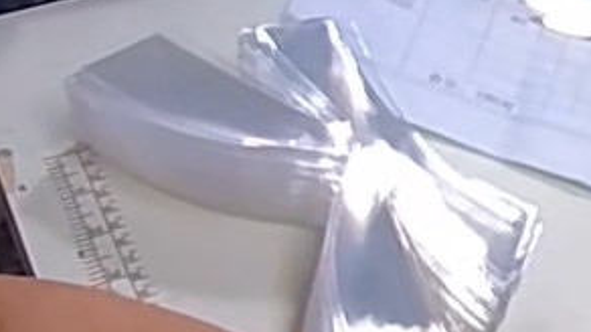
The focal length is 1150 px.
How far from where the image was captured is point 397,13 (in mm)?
650

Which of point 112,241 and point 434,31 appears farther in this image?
point 434,31

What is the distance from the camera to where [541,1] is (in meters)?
0.67

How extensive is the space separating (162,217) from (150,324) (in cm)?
17.8

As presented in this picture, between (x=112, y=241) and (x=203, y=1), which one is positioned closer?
(x=112, y=241)

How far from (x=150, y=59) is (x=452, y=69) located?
17.0 centimetres

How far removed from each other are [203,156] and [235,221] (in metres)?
0.04

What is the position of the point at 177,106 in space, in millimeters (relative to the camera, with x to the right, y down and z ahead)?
(-56, -28, 543)

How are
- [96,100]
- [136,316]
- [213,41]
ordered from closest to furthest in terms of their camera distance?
[136,316], [96,100], [213,41]

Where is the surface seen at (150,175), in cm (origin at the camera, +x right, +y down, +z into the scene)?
(-7.1, 0.4, 56.1)

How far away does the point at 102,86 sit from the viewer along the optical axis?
1.769 ft

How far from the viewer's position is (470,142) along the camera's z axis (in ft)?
1.96

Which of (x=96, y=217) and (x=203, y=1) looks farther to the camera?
(x=203, y=1)

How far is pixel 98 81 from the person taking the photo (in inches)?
21.27

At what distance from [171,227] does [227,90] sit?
7.2cm

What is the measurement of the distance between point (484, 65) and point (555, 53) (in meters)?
0.04

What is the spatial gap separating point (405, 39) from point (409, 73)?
0.03 meters

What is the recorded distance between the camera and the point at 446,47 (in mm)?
637

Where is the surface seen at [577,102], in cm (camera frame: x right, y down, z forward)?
(15.2, -3.4, 62.7)

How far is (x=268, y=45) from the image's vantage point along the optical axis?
0.57 m

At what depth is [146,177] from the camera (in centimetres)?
56.3

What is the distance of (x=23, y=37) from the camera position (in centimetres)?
60.8

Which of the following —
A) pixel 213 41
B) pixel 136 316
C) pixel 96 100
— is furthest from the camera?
pixel 213 41
